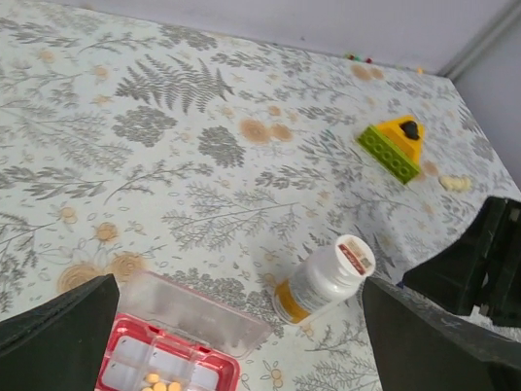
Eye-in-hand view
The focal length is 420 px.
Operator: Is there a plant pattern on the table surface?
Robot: Yes, leaves and flowers.
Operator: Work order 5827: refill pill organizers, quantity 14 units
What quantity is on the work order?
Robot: 14 units
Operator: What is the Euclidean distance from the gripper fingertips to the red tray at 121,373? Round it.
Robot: 0.22 m
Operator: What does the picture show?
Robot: A gripper's view of a table with a leaf-patterned cover, holding a white-capped bottle, a red compartment box with a clear lid, and a small green and yellow object.
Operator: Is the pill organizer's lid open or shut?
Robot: The clear lid is open.
